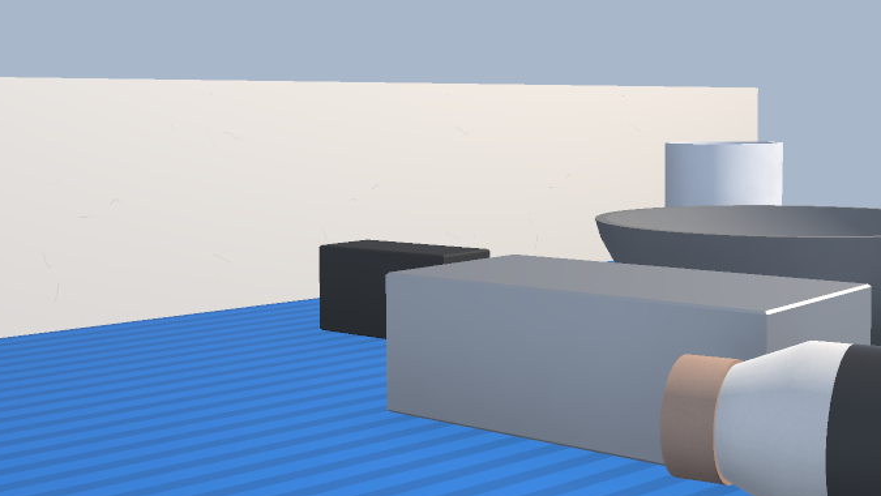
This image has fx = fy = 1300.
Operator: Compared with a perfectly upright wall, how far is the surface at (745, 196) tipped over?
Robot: approx. 1°
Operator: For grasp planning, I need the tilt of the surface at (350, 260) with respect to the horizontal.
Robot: approx. 90°
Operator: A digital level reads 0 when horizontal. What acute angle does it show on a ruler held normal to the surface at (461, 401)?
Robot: approx. 0°
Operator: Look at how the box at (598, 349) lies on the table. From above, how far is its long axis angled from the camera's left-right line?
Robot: approx. 40°
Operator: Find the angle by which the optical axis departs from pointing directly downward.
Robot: approx. 84°
